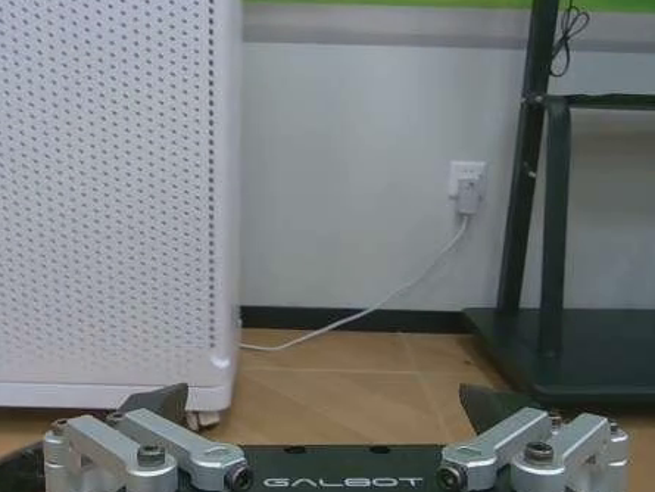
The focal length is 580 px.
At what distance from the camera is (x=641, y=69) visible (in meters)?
1.38

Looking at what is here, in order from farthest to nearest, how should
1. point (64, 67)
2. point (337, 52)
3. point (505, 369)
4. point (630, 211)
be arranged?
point (630, 211)
point (337, 52)
point (505, 369)
point (64, 67)

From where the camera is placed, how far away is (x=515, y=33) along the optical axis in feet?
4.41

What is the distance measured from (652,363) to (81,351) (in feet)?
3.50

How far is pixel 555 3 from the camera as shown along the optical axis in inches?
47.26

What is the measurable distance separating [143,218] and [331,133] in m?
0.63

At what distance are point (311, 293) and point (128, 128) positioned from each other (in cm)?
73.4

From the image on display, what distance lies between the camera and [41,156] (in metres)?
0.83

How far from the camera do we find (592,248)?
1.47 metres

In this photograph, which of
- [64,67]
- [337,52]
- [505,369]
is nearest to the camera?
[64,67]

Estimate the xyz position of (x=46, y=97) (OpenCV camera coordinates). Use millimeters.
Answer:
(-404, -213, 815)

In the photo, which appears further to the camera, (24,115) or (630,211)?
(630,211)

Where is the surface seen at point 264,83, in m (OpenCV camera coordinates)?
(-0.146, -0.374, 1.337)

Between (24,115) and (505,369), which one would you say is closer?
(24,115)

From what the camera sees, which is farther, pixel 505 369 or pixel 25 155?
pixel 505 369

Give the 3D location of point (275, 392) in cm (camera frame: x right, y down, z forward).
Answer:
(-10.3, 29.3, 114.5)

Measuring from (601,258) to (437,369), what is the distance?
53.6 cm

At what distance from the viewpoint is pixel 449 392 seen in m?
1.18

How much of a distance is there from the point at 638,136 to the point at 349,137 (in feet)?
2.25

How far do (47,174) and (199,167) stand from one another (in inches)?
8.90

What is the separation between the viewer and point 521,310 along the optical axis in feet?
4.64

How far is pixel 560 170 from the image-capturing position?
1.13 meters

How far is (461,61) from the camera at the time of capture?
1.35 metres
